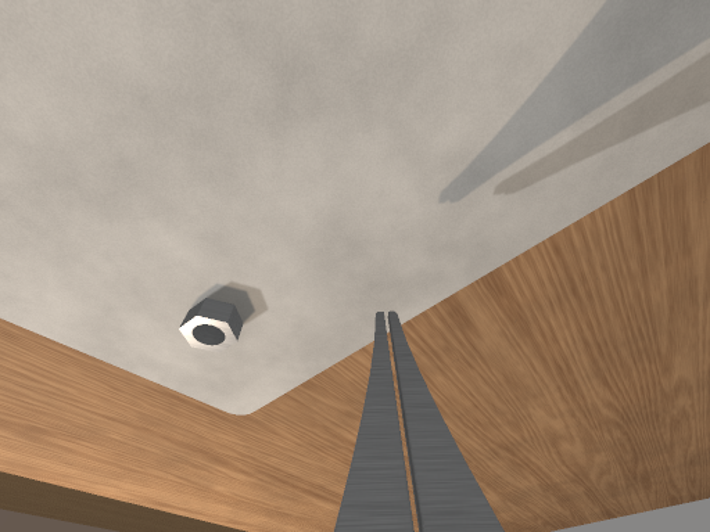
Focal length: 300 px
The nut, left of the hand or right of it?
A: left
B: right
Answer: A: left
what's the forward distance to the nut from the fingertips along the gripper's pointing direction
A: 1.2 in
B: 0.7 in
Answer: A: 1.2 in
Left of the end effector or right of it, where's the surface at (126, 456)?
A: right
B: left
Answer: B: left
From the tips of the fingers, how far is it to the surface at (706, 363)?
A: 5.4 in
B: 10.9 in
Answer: B: 10.9 in
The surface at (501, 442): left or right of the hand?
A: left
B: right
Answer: B: right
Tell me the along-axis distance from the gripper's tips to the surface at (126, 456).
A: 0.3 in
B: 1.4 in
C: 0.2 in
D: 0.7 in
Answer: B: 1.4 in
